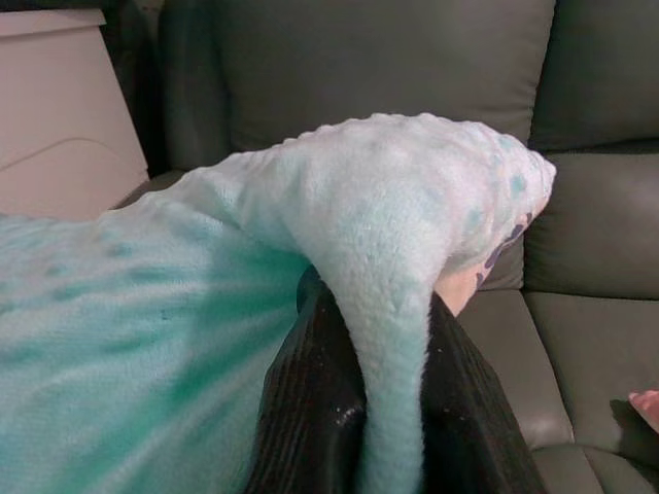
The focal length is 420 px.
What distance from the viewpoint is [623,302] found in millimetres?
737

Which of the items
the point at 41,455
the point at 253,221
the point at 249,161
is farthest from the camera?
the point at 249,161

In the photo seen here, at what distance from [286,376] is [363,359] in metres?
0.012

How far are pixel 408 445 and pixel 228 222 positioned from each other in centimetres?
7.9

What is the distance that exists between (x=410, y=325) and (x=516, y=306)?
2.464ft

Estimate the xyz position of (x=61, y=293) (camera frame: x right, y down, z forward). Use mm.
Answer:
(-76, 13, 115)

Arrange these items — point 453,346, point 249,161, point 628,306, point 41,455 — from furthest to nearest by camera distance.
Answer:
point 628,306
point 249,161
point 41,455
point 453,346

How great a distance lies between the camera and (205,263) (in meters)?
0.114

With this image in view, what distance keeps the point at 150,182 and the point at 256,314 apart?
79.3cm

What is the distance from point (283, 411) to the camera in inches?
2.23

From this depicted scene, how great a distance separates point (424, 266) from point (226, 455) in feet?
0.178

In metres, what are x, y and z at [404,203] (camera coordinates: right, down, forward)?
(0.012, -0.007, 0.073)

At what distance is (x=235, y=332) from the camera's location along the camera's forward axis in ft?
0.342

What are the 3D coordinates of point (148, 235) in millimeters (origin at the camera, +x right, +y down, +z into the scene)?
(-57, -3, 127)

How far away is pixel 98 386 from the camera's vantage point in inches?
3.64

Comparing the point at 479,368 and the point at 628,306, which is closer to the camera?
the point at 479,368

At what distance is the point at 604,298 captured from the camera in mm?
744

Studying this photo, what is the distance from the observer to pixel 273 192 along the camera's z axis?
0.103 m

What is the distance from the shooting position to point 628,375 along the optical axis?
1.891 feet

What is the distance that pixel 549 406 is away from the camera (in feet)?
1.787

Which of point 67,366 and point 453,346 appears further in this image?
point 67,366

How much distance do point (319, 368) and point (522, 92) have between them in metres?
0.707

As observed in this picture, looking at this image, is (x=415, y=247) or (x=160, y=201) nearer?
(x=415, y=247)
